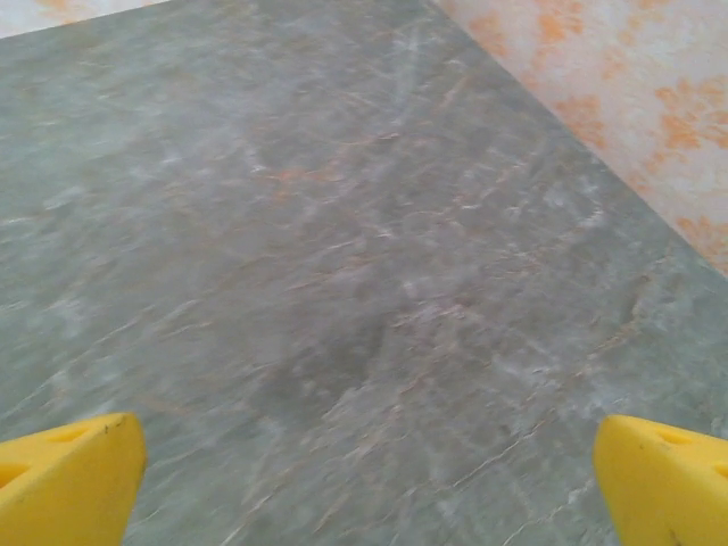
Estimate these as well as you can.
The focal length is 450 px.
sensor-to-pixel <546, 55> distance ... 38.2 cm
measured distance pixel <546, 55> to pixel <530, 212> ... 18.2 cm
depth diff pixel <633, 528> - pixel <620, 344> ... -15.8 cm
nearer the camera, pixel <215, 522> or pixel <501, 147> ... pixel <215, 522>
